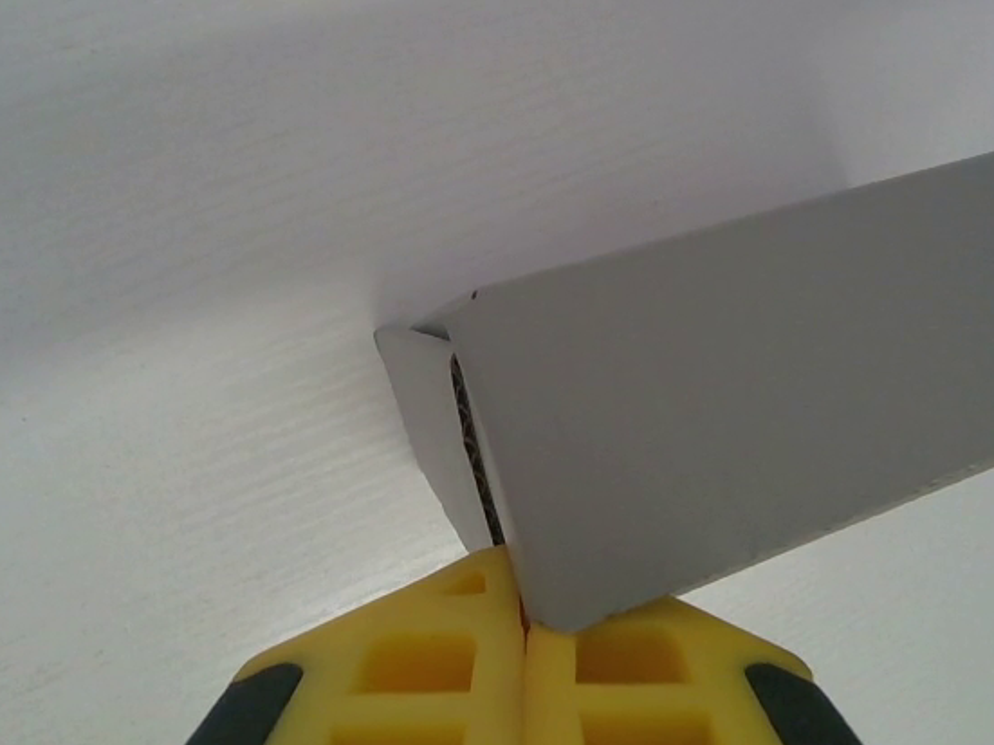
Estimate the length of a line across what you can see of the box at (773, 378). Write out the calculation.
Real size ≈ 3.9 cm
Edges: (722, 226), (826, 532)
Size in the image = √((826 − 722)² + (532 − 226)²) = 323 px
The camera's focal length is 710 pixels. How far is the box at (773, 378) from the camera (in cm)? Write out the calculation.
Depth = focal length × real size / size in the image = 710 × 3.9 / 323 = 8.6 cm
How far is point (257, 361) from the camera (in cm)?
17.5
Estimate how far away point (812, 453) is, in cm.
8.2
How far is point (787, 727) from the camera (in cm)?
5.5
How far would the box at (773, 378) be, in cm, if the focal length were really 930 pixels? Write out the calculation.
Depth = focal length × real size / size in the image = 930 × 3.9 / 323 = 11.2 cm
